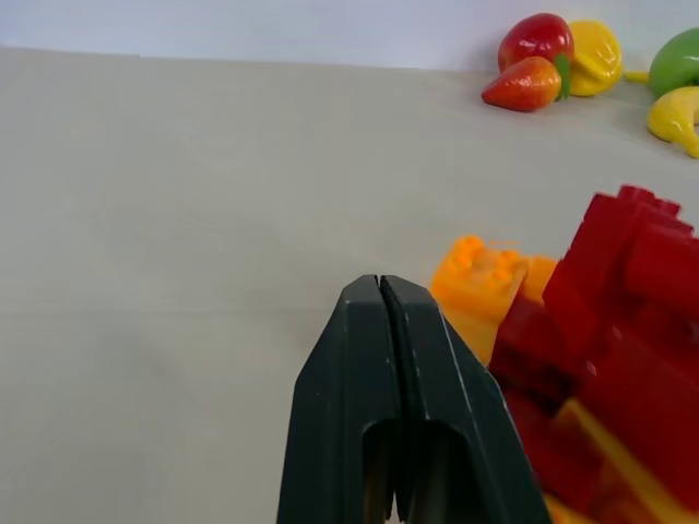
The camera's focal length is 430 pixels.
What's the depth to the orange brick at (481, 286)?
a: 16.0 centimetres b: 7.7 centimetres
=> a
In this image, is the surface at (394, 394) over 2.7 centimetres away from the camera?
a: Yes b: No
=> a
The surface at (423, 321) nearer to the lens than the surface at (656, 121)?
a: Yes b: No
=> a
Checking: how far is the surface at (520, 290) from my camera right now?
a: 7.9 centimetres b: 15.8 centimetres c: 3.9 centimetres
=> b
Find the depth of the surface at (481, 337).
a: 7.9 centimetres b: 11.0 centimetres c: 15.4 centimetres d: 21.6 centimetres
=> c
Roughly how far is the surface at (656, 121) from the orange brick at (481, 286) in the actual scene?
a: 36.8 centimetres b: 69.3 centimetres
=> a
